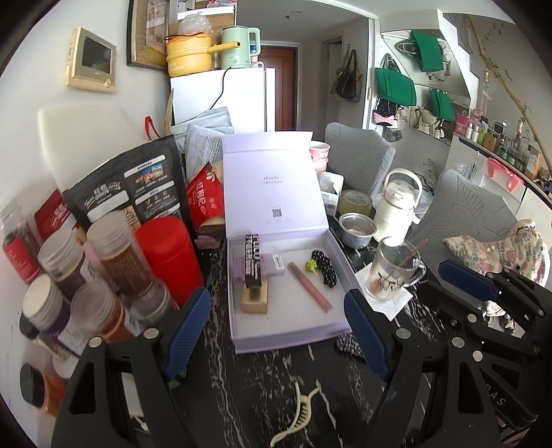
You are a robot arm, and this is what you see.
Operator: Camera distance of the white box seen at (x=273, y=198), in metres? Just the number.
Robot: 0.464
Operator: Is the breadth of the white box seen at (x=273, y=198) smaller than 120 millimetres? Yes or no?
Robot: No.
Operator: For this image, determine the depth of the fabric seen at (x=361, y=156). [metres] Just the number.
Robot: 0.754
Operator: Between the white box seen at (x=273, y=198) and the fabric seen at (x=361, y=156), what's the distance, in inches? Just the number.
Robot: 20.0
